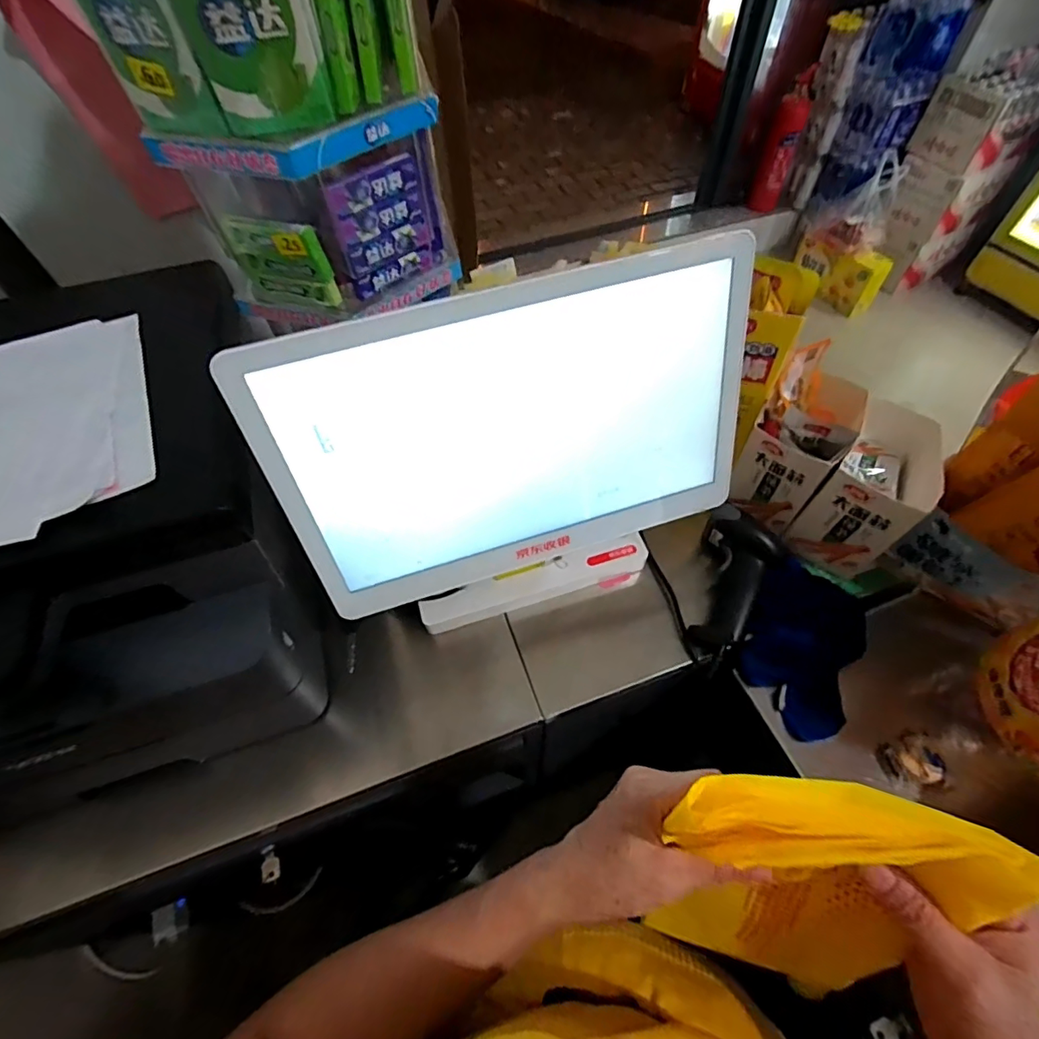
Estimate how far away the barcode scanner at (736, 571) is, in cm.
55.3
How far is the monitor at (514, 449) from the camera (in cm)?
45.2
